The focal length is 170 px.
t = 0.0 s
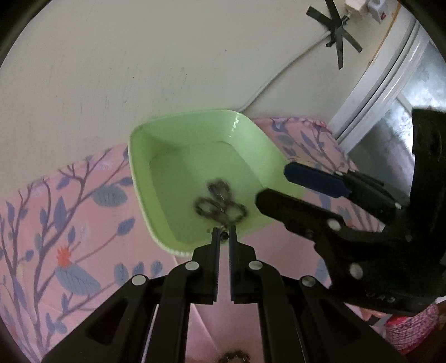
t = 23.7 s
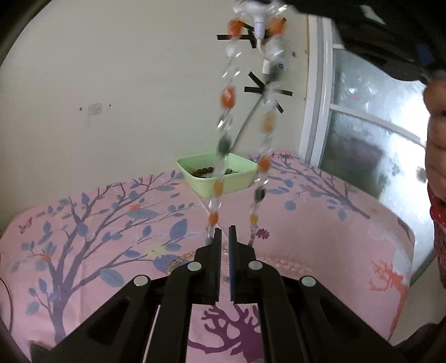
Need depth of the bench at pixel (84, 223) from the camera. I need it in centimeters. 26 centimeters.
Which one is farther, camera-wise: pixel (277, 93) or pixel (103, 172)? Pixel (277, 93).
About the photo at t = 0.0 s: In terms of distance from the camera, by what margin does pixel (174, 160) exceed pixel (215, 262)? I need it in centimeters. 14 centimeters.
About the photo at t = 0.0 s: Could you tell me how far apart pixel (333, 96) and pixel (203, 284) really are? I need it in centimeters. 49 centimeters.
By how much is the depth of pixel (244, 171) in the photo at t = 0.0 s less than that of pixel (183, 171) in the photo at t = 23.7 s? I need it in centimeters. 14 centimeters.
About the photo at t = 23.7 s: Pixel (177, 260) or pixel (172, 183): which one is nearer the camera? Pixel (177, 260).
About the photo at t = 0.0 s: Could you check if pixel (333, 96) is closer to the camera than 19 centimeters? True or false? False.
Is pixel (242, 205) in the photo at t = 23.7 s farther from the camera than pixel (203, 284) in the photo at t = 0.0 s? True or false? True.
